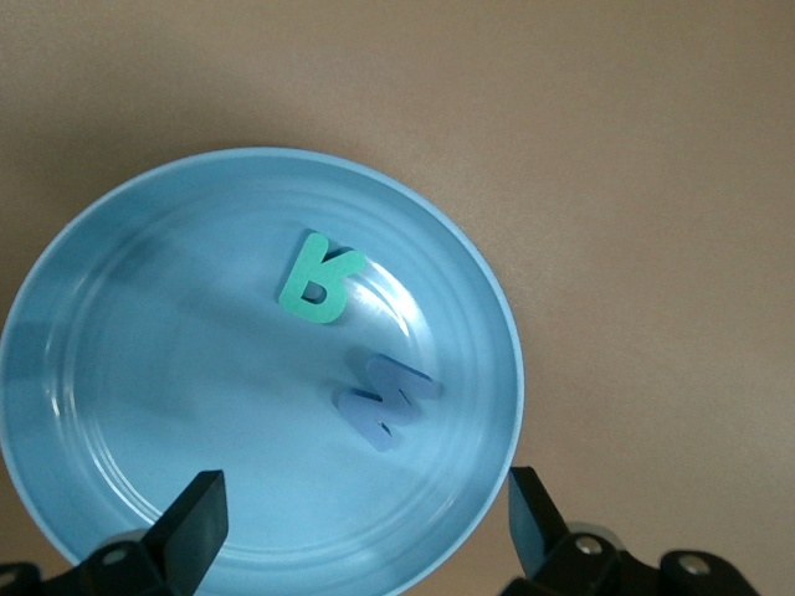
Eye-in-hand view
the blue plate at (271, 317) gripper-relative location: 41 millimetres left, 49 millimetres up and 38 millimetres forward
